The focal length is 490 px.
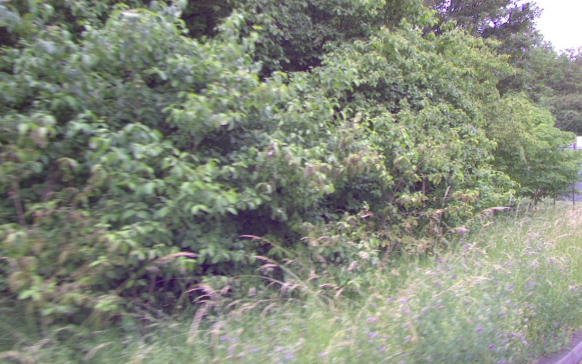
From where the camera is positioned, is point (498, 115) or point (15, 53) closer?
point (15, 53)

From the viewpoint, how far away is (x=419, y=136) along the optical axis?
6.47 metres

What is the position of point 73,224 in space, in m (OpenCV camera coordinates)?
(-1.55, 0.29, 3.44)

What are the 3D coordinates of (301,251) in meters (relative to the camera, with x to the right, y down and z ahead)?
(0.11, 0.69, 5.07)

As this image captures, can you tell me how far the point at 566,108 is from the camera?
5098 cm

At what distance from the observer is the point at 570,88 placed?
56064 mm

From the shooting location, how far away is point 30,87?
12.9 feet

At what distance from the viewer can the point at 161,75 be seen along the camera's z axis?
12.6 feet

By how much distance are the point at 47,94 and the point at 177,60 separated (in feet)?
3.65

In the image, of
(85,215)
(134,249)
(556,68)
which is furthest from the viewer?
(556,68)

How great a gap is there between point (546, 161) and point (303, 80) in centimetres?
1345

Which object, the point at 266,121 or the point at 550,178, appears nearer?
the point at 266,121

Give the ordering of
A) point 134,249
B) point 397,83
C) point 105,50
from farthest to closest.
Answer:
point 397,83 → point 134,249 → point 105,50

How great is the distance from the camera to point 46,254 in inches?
131

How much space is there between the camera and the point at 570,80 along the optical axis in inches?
2212

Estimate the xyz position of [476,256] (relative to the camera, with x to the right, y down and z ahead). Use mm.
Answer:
(2759, 1072, 7405)

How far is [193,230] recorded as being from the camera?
406 cm

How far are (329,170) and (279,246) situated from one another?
35.1 inches

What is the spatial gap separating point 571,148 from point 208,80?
1795cm

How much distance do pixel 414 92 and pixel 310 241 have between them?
11.1ft

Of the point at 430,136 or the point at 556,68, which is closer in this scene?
the point at 430,136

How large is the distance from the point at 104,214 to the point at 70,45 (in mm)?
1200

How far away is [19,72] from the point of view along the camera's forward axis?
12.4ft
